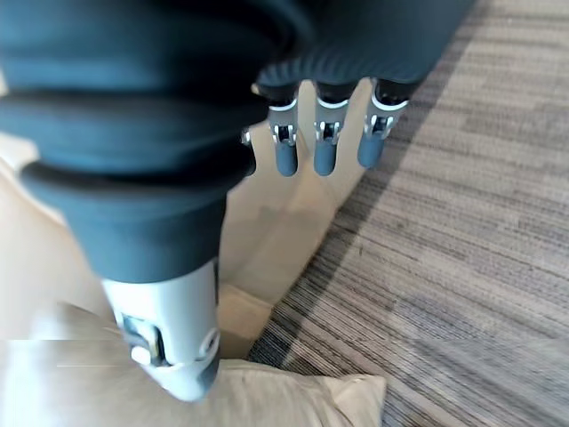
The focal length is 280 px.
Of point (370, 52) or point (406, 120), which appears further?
point (406, 120)

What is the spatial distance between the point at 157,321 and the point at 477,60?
29.48 inches

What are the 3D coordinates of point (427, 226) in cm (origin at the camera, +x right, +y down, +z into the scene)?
(25.9, 0.0, 47.0)

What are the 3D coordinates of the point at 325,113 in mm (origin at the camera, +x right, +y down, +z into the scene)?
(26, -56, 139)

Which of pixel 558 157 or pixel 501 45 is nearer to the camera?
pixel 558 157

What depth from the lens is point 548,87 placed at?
1.591 feet

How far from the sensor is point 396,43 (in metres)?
0.064

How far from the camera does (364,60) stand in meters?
0.069

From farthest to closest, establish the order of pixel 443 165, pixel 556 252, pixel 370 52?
1. pixel 443 165
2. pixel 556 252
3. pixel 370 52

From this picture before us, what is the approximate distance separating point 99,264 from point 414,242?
49.3cm

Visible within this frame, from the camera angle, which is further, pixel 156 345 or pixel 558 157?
pixel 558 157

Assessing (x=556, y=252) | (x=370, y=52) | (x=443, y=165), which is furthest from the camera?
(x=443, y=165)

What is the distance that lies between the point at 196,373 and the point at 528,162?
0.589 meters

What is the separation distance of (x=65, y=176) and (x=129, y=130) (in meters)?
0.016

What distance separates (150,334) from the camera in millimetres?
64

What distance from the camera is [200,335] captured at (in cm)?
7.0

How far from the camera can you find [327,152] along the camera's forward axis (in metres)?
0.175

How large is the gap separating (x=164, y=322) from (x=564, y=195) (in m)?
0.580

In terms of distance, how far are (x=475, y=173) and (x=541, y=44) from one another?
31.3cm

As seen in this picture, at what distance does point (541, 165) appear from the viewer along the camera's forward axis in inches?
17.30

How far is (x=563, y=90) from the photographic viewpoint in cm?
47.3

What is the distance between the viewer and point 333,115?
14.1 cm

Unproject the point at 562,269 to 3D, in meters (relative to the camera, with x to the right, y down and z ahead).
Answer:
(0.396, 0.059, 0.378)
